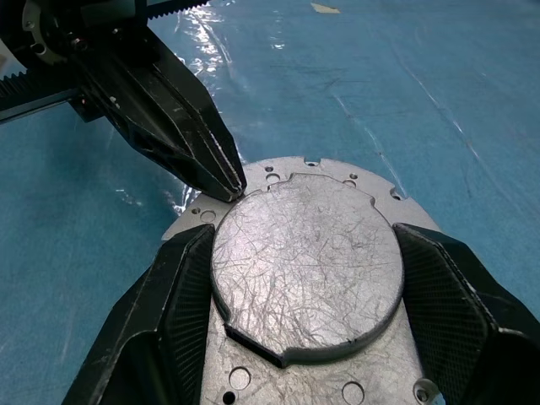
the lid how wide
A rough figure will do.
The span of the lid from edge to edge is 54 mm.
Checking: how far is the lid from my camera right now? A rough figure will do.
The camera's distance to the lid comes out to 88 mm.
